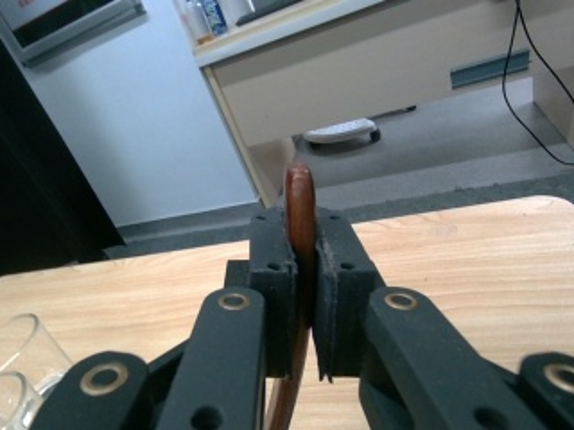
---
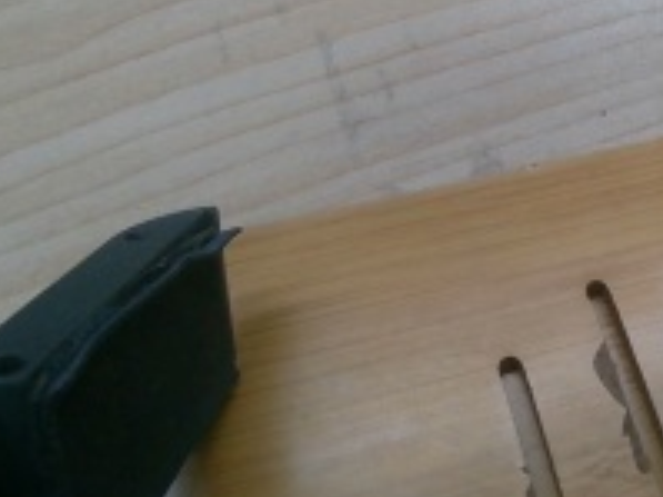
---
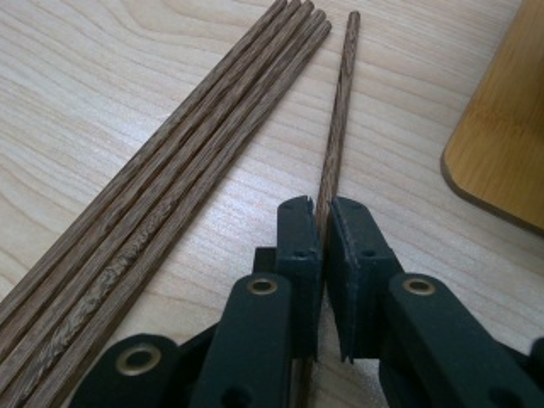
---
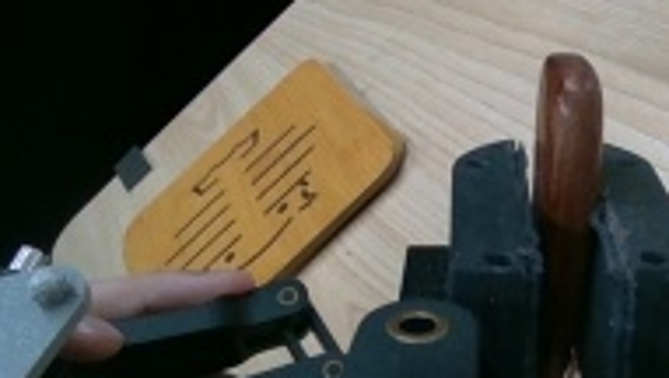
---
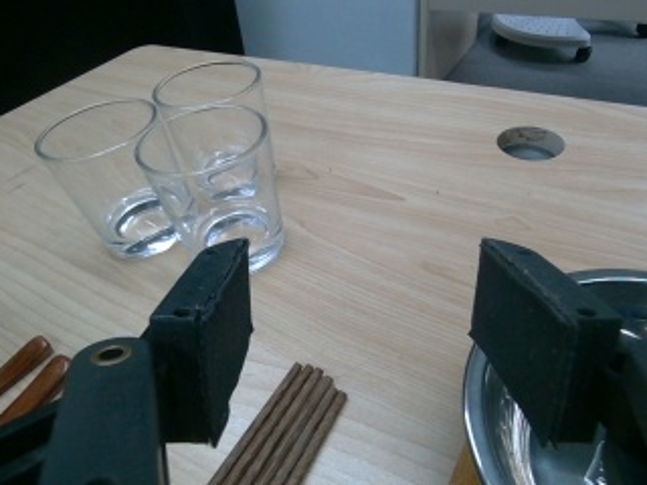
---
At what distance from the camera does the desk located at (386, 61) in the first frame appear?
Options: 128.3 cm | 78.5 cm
128.3 cm
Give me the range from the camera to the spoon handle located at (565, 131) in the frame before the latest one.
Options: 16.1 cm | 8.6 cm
8.6 cm
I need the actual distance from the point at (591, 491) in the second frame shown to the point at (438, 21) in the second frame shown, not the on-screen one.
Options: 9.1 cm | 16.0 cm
9.1 cm
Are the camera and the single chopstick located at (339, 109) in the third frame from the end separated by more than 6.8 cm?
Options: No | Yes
Yes
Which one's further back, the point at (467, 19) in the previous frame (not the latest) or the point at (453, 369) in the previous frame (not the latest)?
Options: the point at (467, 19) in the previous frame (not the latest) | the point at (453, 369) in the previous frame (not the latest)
the point at (467, 19) in the previous frame (not the latest)
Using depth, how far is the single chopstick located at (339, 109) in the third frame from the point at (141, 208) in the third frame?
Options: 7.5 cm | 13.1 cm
7.5 cm
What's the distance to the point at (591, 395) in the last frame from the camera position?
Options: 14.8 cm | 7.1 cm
7.1 cm
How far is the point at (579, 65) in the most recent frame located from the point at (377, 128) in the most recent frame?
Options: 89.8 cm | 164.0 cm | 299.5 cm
164.0 cm
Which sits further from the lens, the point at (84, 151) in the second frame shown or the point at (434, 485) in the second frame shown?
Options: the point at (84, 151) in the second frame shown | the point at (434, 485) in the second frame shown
the point at (84, 151) in the second frame shown
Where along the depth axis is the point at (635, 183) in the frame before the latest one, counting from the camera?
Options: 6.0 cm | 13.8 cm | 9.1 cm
9.1 cm
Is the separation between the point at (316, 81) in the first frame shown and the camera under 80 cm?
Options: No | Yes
No
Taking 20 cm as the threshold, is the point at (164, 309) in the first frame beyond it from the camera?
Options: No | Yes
Yes
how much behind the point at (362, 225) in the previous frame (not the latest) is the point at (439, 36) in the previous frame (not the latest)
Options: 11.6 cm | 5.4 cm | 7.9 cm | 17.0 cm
5.4 cm
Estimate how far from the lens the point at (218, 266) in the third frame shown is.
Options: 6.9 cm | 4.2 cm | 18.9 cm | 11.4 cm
11.4 cm
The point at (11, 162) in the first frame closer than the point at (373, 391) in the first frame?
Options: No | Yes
No
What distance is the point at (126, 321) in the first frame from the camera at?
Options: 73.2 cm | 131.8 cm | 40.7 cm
40.7 cm
